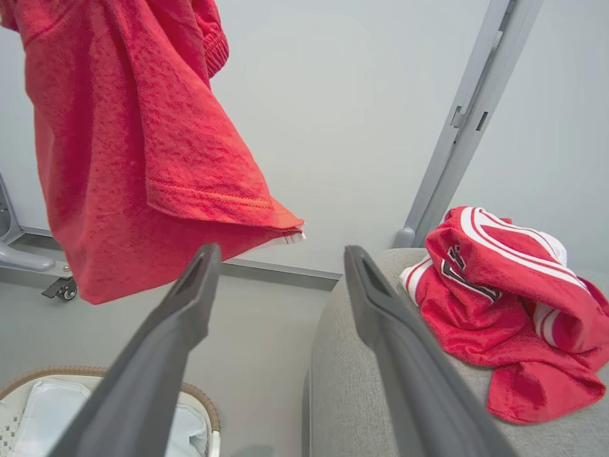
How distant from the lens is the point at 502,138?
626 millimetres

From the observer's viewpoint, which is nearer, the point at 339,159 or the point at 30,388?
the point at 30,388

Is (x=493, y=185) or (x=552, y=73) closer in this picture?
(x=552, y=73)

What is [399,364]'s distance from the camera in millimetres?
68

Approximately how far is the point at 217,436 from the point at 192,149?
35.9 centimetres

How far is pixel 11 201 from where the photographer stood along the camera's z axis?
26.35 inches

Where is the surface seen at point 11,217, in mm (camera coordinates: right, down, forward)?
(-726, -28, 681)

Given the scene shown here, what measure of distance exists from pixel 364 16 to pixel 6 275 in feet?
3.159

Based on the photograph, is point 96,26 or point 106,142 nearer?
point 96,26

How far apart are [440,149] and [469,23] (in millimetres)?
213

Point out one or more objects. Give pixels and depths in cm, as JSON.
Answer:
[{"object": "jersey", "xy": [505, 285], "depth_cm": 27.4}, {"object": "hanging garment", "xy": [137, 158], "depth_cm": 15.8}]

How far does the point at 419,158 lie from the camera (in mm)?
647

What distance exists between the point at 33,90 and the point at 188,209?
9.5cm

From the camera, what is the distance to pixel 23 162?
62.1cm

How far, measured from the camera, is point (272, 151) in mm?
632

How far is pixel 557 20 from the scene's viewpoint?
20.60 inches

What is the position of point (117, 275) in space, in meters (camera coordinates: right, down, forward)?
(-0.119, 0.030, 0.186)

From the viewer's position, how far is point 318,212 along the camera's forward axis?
27.78 inches
